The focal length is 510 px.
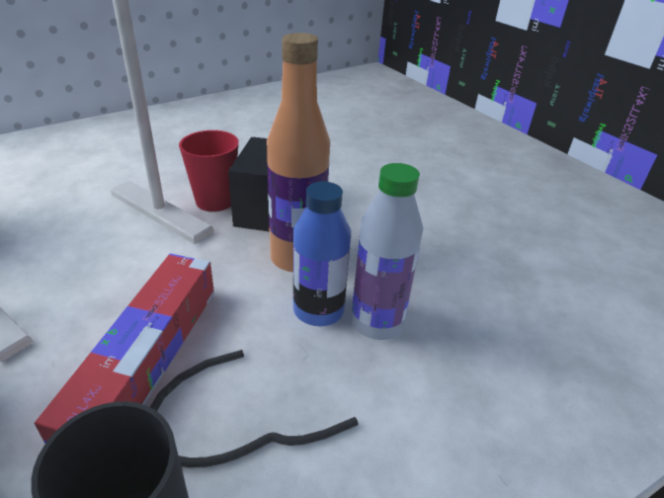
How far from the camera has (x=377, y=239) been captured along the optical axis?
1.342 ft

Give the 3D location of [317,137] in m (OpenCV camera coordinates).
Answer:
(-0.013, -0.100, 0.461)

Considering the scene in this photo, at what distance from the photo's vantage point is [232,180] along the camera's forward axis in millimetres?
562

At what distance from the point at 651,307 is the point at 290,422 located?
37.8 cm

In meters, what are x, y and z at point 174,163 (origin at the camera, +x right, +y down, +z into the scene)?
(-0.225, -0.122, 0.715)

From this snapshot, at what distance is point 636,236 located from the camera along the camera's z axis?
627 mm

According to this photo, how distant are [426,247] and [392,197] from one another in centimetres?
20.6

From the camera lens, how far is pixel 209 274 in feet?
1.606

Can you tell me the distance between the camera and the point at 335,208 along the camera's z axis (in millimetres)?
419

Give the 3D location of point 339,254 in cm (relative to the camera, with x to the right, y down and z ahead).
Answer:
(0.6, 0.5, 43.7)

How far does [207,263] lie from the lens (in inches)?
18.97

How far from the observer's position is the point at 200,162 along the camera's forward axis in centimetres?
57.2

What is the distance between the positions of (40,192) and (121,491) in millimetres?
455

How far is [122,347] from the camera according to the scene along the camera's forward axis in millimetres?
395

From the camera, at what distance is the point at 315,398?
421mm
